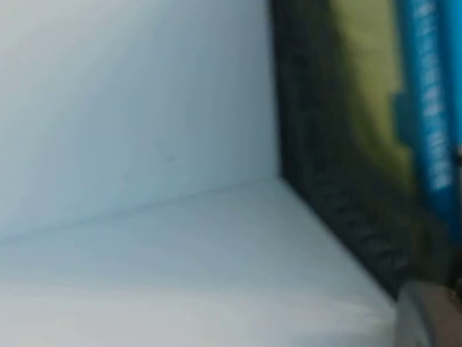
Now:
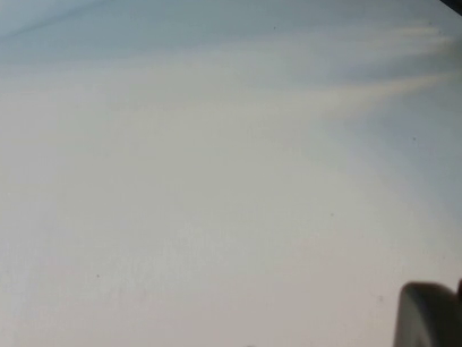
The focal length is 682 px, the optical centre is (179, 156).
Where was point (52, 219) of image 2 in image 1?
out of view
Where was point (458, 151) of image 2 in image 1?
out of view
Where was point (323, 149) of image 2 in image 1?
out of view
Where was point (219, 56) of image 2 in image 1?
[175, 302]
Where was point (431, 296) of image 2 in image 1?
on the gripper
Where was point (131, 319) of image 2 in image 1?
out of view
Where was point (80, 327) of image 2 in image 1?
out of view
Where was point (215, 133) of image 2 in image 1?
out of view
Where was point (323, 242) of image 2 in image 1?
out of view
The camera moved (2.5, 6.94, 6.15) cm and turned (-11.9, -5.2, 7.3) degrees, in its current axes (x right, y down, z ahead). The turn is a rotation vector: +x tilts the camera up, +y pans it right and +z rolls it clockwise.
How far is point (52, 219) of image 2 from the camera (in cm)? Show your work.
In image 1: out of view, so can't triangulate
Depth by eye ≈ 39.3 cm
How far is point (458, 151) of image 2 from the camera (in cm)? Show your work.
In image 1: out of view, so can't triangulate
Depth by eye ≈ 36.0 cm
